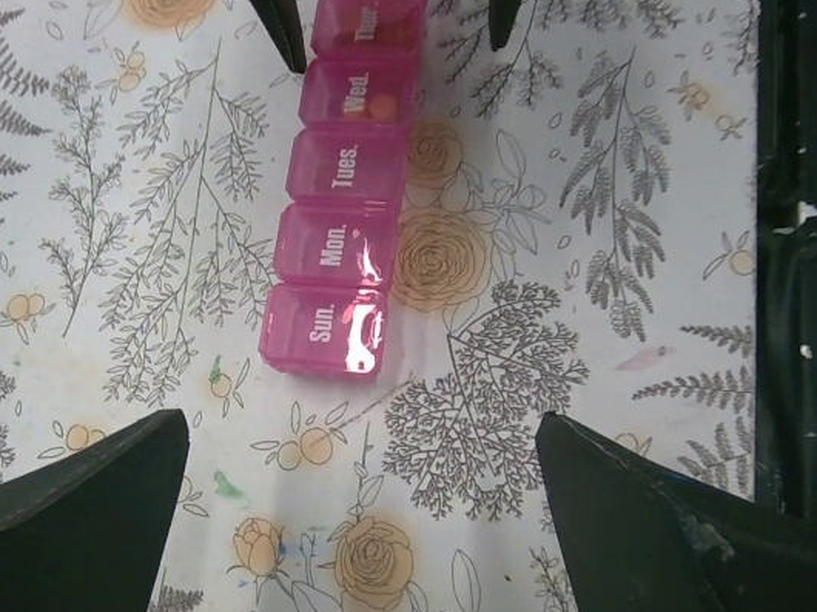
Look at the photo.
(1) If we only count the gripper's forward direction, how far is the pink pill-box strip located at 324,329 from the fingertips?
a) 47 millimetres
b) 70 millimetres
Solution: a)
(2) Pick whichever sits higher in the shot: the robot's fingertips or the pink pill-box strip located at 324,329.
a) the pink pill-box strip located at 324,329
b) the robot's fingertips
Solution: a)
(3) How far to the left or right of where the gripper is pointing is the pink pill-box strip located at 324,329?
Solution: 13 millimetres to the left.
